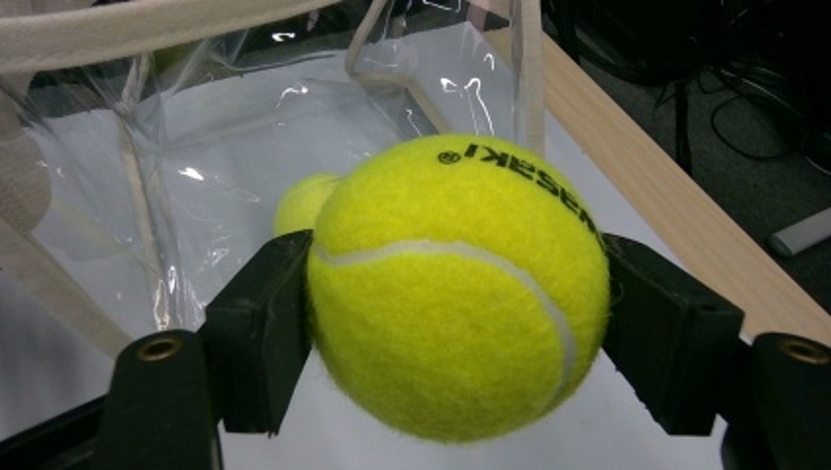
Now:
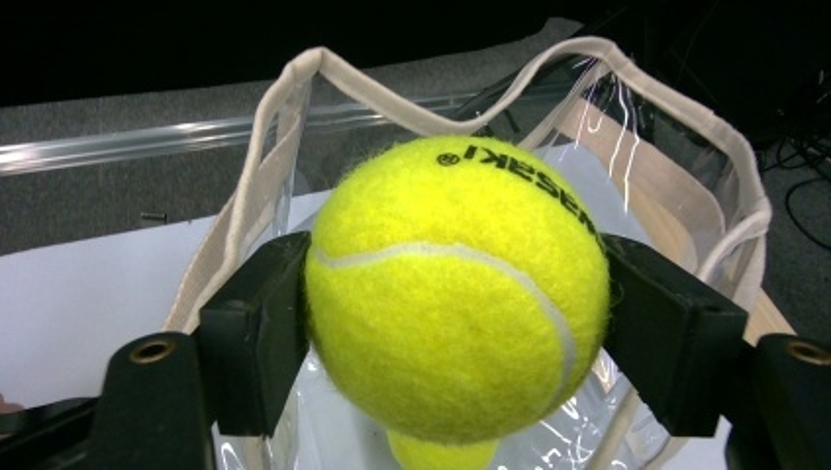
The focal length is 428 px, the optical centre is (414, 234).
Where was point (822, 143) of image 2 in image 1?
[736, 67]
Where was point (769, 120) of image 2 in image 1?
[684, 48]
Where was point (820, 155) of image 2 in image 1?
[736, 77]
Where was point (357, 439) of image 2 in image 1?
hidden
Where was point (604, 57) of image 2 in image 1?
out of view
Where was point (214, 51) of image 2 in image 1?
hidden
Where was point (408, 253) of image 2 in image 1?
moved
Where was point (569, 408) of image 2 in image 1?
hidden
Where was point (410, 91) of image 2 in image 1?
hidden
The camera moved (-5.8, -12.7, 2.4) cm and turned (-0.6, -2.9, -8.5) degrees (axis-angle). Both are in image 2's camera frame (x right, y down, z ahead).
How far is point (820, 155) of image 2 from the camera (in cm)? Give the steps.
Match in image 1: (736, 77)
Lens distortion: small
Corrected for the turn = (736, 77) rotated by (0.6, 2.9, 8.5) degrees = (794, 118)
Disparity in y = 118 - 155 = -37 px
Pixels from centre = 118 - 234 = -116 px
Depth = (focal length * move down - pixels from centre * move ahead) / disparity = (428 * (-12.7) - (-116) * 2.4) / (-37) = (-5435.6 - (-278.4)) / (-37) = -5157.2 / (-37) = 139.4 cm
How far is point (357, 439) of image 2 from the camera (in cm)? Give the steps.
Match in image 1: hidden, so can't triangulate
Estimated depth ~ 27.4 cm
